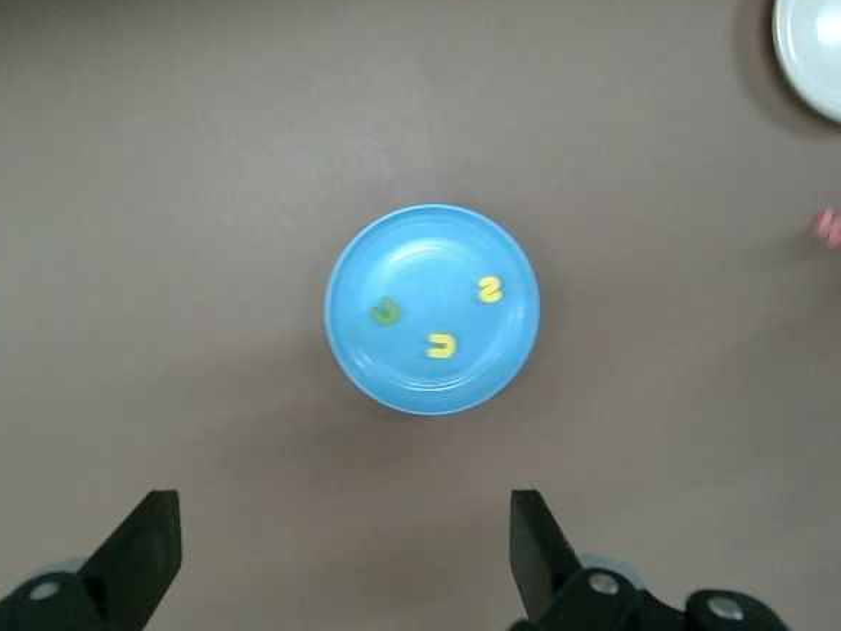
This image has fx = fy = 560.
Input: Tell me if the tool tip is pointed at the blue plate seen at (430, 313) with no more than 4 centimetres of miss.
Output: Nope
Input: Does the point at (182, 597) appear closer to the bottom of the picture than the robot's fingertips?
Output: Yep
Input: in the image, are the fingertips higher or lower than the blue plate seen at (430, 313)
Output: Lower
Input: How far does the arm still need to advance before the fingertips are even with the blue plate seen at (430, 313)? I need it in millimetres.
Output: 377 millimetres
